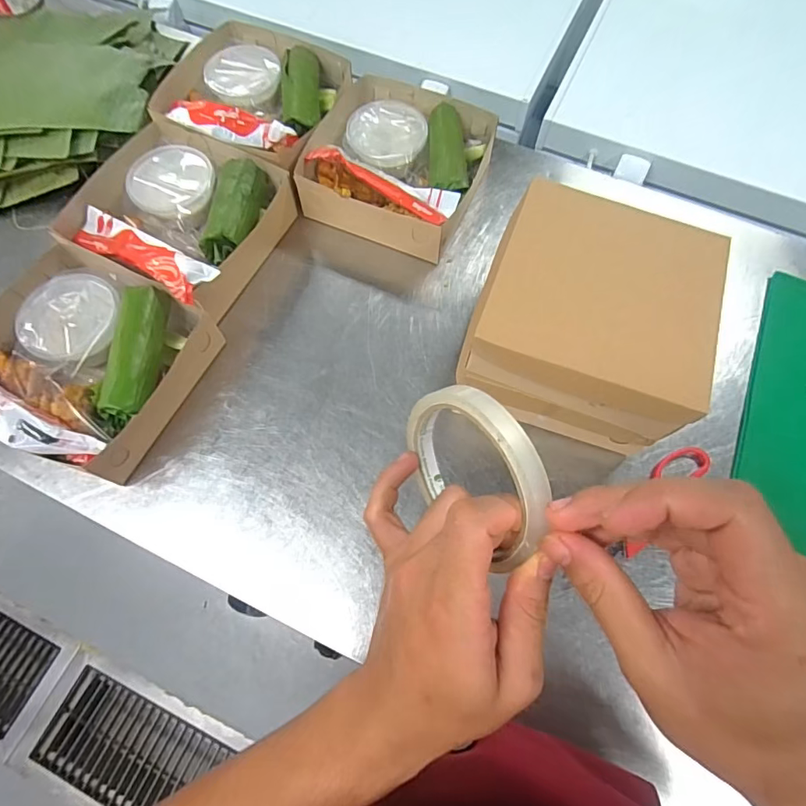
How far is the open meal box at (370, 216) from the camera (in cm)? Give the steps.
Edges: (312, 132), (475, 194)
Physical size: about 23.2 cm
Size in the image = sqrt((475 - 312)^2 + (194 - 132)^2) = 174 px
Focal length: about 480 px
Depth = focal length * physical size / size in the image = 480 * 23.2 / 174 = 64.0 cm
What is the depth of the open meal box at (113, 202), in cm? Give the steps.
Edges: (91, 176), (269, 257)
Physical size: about 24.3 cm
Size in the image = sqrt((269 - 91)^2 + (257 - 176)^2) = 196 px
Depth = focal length * physical size / size in the image = 480 * 24.3 / 196 = 59.5 cm
